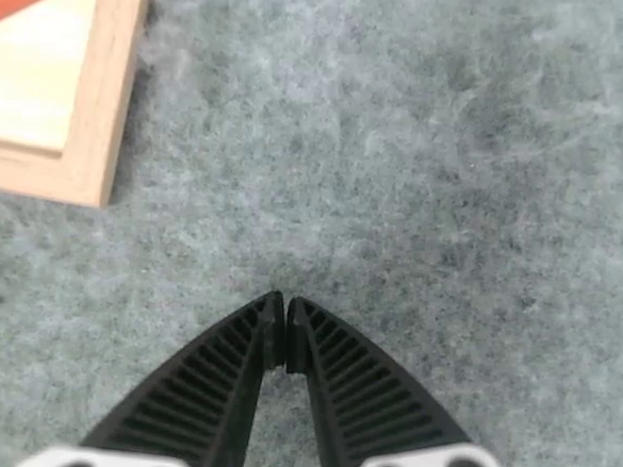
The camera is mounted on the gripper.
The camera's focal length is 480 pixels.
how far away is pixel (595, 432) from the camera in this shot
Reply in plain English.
The estimated depth of pixel (595, 432) from the camera is 0.155 m.
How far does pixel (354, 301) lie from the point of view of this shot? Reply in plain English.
The camera's distance to pixel (354, 301) comes out to 0.141 m.
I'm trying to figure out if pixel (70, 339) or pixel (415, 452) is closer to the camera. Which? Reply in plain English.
Of pixel (70, 339) and pixel (415, 452), the one in front from the camera's view is pixel (415, 452).
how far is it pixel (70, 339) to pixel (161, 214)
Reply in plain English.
A string stretched from pixel (70, 339) to pixel (161, 214) would measure 0.040 m.
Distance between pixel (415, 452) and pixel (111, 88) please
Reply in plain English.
The straight-line distance between pixel (415, 452) and pixel (111, 88) is 0.112 m.
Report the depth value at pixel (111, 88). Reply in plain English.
The distance from the camera to pixel (111, 88) is 0.127 m.
